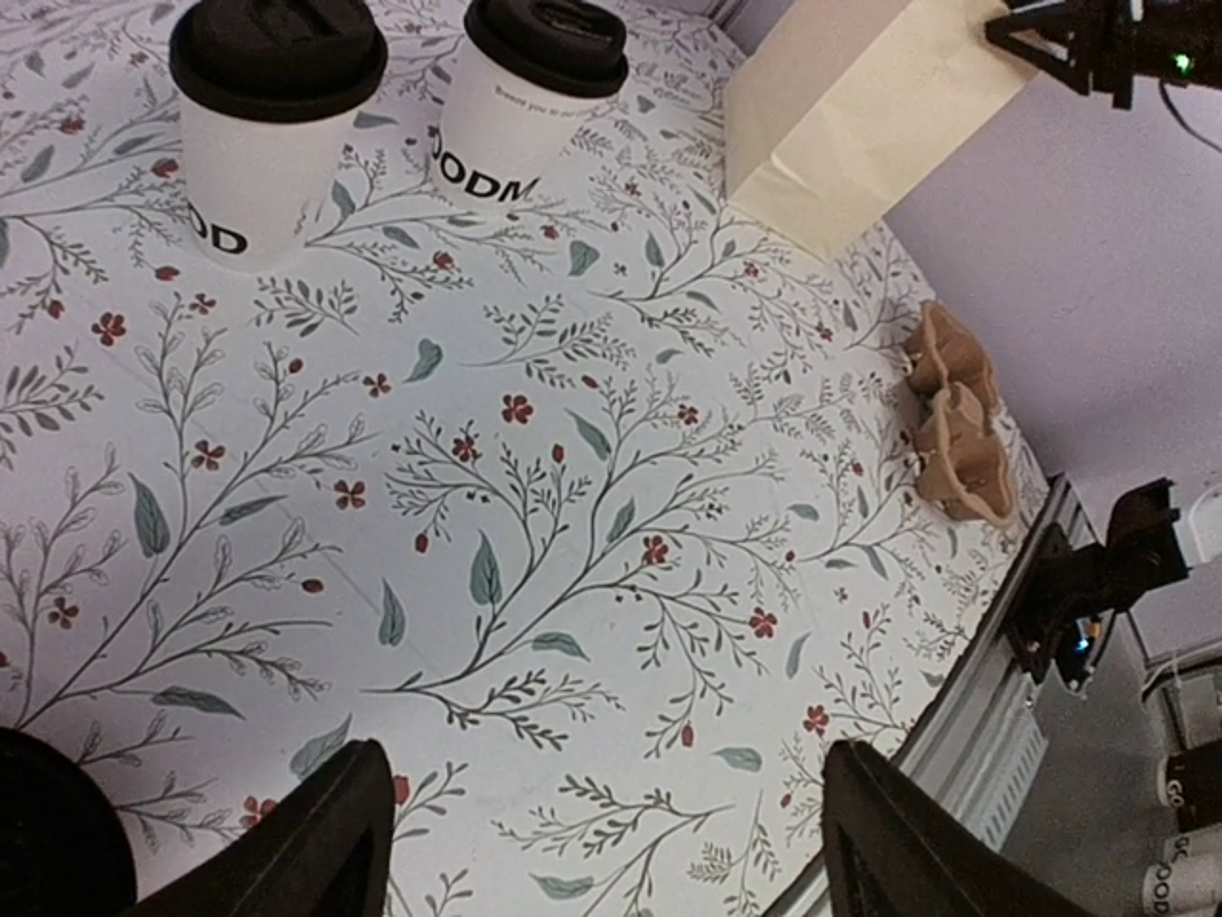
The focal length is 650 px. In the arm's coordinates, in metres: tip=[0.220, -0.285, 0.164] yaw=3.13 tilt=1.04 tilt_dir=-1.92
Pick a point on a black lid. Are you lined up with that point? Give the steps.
Black lid: pixel (562, 46)
Going straight down, the gripper lands at: (400, 768)
Gap right in the image ≈ -0.003 m
Gap up in the image ≈ 0.290 m
Image right, in the arm's axes = (cos(yaw), sin(yaw)) = (cos(3.13), sin(3.13)) = (-1.000, 0.012)
Image up, in the arm's axes = (-sin(yaw), cos(yaw)) = (-0.012, -1.000)
Move = gap right * image right + gap up * image up = -0.003 * (-1.000, 0.012) + 0.290 * (-0.012, -1.000) = (0.000, -0.290) m
Goal = tip + move = (0.220, -0.285) + (0.000, -0.290) = (0.220, -0.575) m
Distance to move = sqrt(0.000^2 + (-0.290)^2) = 0.290 m
Lined up (within 0.02 m)? 0.290 >= 0.02, so no
